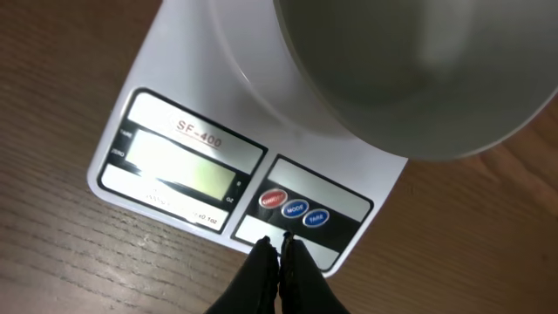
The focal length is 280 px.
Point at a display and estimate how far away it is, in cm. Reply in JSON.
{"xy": [179, 166], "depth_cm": 14.2}
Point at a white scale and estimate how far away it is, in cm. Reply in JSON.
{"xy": [174, 71], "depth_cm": 12.9}
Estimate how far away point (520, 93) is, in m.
0.11
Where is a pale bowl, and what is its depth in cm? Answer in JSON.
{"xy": [410, 78], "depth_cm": 13.7}
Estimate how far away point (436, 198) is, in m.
0.20
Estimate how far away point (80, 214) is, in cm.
15.2
